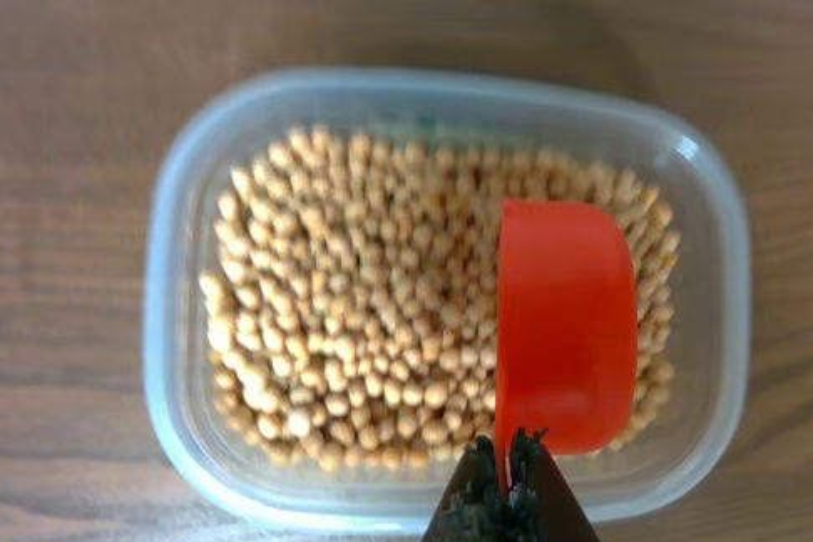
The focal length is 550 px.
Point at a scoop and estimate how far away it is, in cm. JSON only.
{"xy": [567, 286], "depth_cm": 11.2}
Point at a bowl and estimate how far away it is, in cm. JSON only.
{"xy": [440, 107], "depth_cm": 14.6}
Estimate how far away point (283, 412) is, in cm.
14.9
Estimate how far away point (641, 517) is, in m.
0.232
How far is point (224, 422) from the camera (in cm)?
13.9
